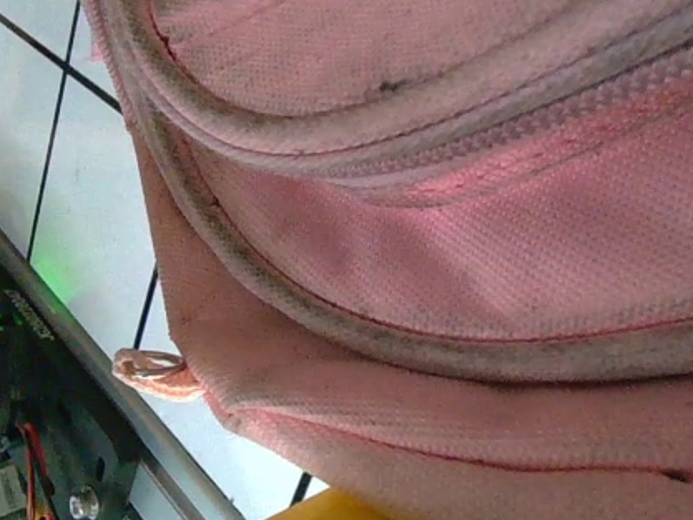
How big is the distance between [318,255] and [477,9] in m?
0.040

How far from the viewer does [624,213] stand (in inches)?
2.64

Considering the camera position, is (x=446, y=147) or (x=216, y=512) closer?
(x=446, y=147)

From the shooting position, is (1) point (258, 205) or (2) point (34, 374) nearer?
(1) point (258, 205)

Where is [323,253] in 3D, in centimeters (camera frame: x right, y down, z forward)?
(-0.3, -0.1, 9.3)

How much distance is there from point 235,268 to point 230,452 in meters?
0.147

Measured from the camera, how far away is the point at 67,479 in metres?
0.301

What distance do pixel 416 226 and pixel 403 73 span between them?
0.064 feet

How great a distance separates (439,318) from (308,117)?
30 millimetres

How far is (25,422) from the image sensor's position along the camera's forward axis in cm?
31.6

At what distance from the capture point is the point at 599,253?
69mm

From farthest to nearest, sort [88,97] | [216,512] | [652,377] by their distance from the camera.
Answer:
1. [88,97]
2. [216,512]
3. [652,377]

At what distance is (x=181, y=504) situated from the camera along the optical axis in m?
0.254

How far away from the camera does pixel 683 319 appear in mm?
64

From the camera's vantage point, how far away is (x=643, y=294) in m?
0.066

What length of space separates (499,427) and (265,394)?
1.25 inches

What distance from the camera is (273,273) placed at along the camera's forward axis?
0.099 meters

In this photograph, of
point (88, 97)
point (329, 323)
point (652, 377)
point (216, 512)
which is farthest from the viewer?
point (88, 97)

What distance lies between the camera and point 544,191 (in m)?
0.072

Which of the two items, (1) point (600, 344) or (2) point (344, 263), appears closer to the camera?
(1) point (600, 344)

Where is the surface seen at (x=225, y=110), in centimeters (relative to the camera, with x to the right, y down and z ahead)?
(-1.6, -2.0, 8.9)

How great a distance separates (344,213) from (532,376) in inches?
1.36

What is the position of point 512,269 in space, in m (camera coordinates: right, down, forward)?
(0.019, 0.001, 0.075)
